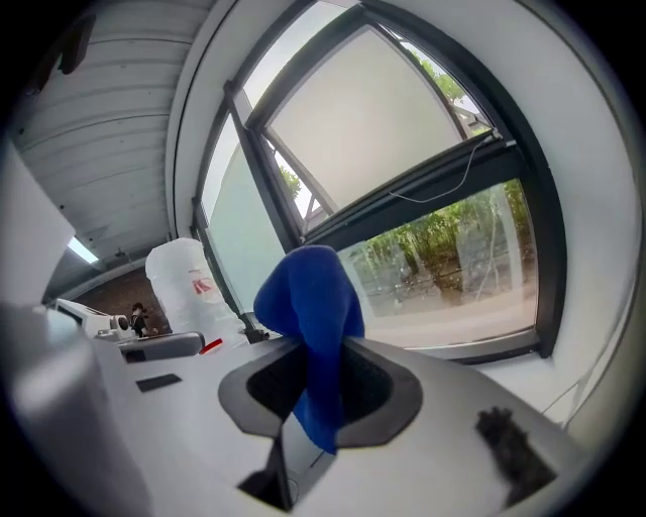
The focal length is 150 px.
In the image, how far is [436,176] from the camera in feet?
1.033

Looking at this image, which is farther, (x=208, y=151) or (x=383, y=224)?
(x=208, y=151)

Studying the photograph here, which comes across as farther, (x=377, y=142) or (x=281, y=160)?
(x=281, y=160)

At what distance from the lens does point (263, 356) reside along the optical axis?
67mm

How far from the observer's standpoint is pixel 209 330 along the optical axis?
1.570 ft

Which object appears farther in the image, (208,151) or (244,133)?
(208,151)

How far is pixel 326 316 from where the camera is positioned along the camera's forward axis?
9.0 cm

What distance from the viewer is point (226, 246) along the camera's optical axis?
1546 mm

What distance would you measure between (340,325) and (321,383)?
4.2 cm

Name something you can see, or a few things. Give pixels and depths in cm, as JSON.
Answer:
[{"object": "cloth", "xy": [308, 293], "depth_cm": 9.7}]

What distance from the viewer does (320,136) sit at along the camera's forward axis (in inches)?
25.65

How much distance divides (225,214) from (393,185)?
1515 millimetres

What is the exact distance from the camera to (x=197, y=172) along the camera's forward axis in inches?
54.62

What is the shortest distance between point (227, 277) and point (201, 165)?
1.476 metres

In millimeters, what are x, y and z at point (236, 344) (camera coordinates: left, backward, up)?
(370, -533, -358)

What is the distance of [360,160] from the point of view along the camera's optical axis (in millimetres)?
620

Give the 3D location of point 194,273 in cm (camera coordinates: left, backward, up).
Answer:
(51.6, -48.9, -5.4)

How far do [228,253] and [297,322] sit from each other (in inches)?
71.74
